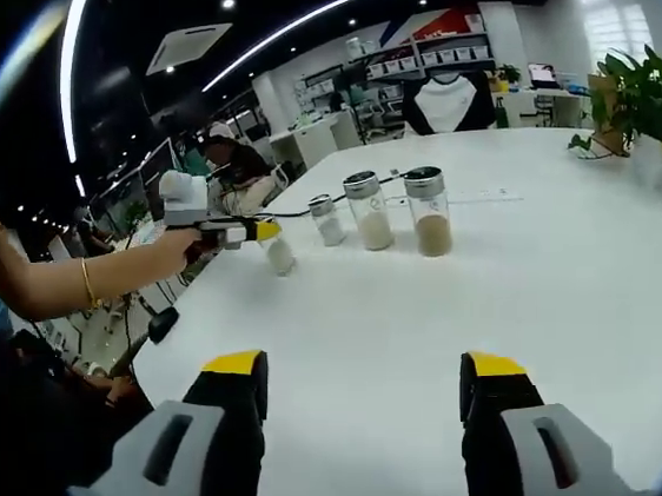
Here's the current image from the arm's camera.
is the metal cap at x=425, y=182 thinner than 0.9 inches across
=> No.
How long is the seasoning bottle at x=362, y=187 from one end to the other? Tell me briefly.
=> Looks like 5.1 inches.
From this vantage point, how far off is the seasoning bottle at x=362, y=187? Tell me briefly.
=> It's roughly 14.0 inches from the lens.
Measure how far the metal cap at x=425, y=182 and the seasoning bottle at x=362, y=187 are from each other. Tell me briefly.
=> I'd say 3.8 inches.
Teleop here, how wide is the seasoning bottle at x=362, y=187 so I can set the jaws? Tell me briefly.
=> Best guess: 2.0 inches.
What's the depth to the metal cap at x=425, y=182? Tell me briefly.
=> Looks like 11.9 inches.
